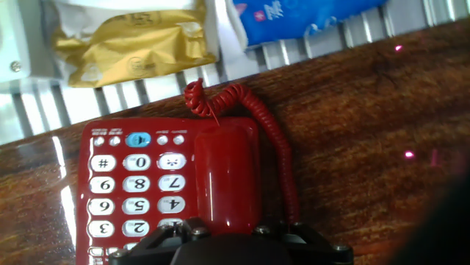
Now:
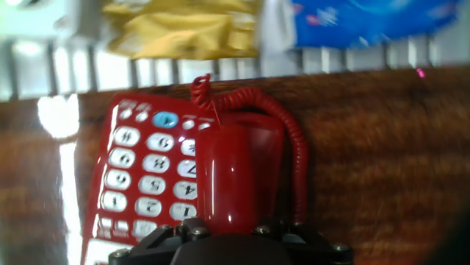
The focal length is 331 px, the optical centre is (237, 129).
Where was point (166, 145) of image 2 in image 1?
[143, 164]
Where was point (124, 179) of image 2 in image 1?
[107, 205]
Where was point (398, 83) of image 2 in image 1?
[360, 62]
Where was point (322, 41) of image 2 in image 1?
[274, 35]
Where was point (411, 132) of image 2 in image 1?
[384, 107]
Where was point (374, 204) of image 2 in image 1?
[363, 185]
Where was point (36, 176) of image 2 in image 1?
[26, 219]
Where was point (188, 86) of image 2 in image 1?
[157, 104]
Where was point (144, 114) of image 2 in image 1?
[116, 138]
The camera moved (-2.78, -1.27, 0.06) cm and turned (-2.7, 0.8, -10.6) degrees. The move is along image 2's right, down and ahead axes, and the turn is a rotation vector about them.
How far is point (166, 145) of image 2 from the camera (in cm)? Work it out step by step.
In image 1: (143, 164)
Lens distortion: small
Without the rotation = (143, 164) rotated by (2.7, -0.8, 10.6) degrees = (135, 130)
Shift in x = 135 - 166 = -31 px
Pixels from centre = 135 - 237 = -102 px
Depth = (focal length * move right - pixels from centre * move ahead) / shift = (331 * (-2.78) - (-102) * 0.06) / (-31) = (-920.18 - (-6.12)) / (-31) = -914.06 / (-31) = 29.5 cm
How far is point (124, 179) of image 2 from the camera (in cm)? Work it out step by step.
In image 1: (107, 205)
Lens distortion: small
Without the rotation = (107, 205) rotated by (2.7, -0.8, 10.6) degrees = (92, 164)
Shift in x = 92 - 124 = -32 px
Pixels from centre = 92 - 237 = -145 px
Depth = (focal length * move right - pixels from centre * move ahead) / shift = (331 * (-2.78) - (-145) * 0.06) / (-32) = (-920.18 - (-8.7)) / (-32) = -911.48 / (-32) = 28.5 cm
